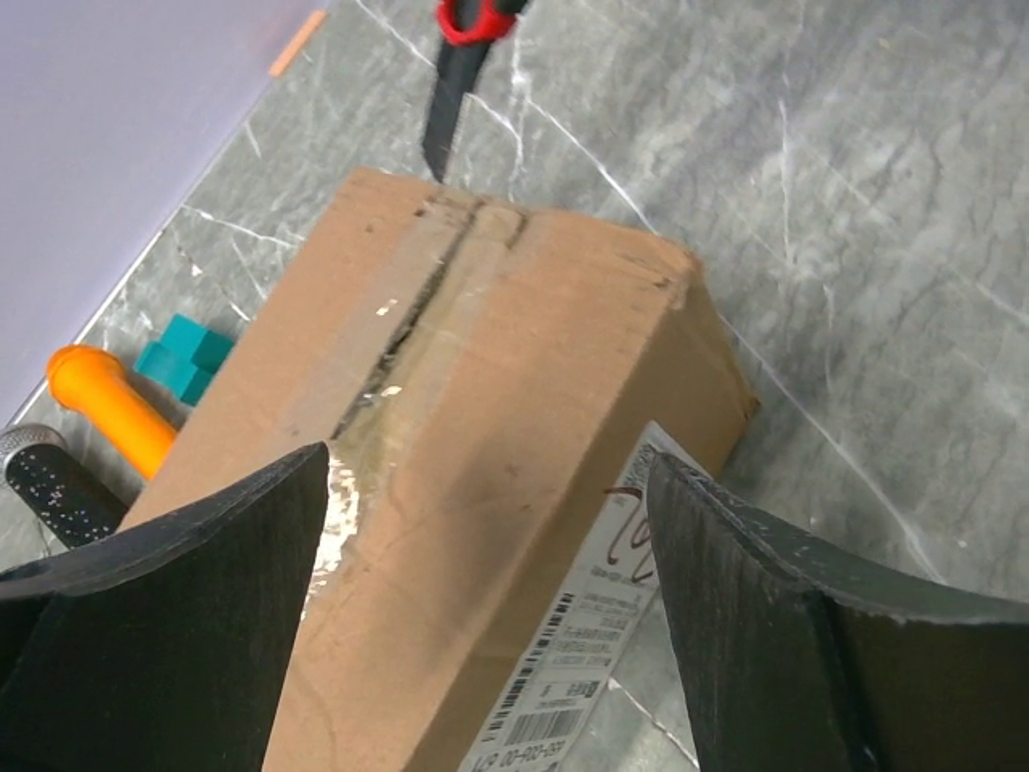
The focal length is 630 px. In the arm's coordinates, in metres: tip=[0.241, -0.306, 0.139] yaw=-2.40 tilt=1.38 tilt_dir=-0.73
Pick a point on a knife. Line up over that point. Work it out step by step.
Knife: at (473, 24)
Where the gripper would land: (526, 490)
Error right in the picture ≈ 0.000 m
Error up in the picture ≈ 0.144 m
Picture right, in the arm's axes = (cos(yaw), sin(yaw)) = (cos(-2.40), sin(-2.40)) = (-0.737, -0.675)
Picture up, in the arm's axes = (-sin(yaw), cos(yaw)) = (0.675, -0.737)
Move = error right × picture right + error up × picture up = 0.000 × (-0.737, -0.675) + 0.144 × (0.675, -0.737) = (0.097, -0.106) m
New position = tip + move = (0.241, -0.306) + (0.097, -0.106) = (0.338, -0.412) m
Length of the move = √(0.097² + (-0.106)²) = 0.144 m
Already lined up (within 0.02 m)? 0.144 ≥ 0.02, so no
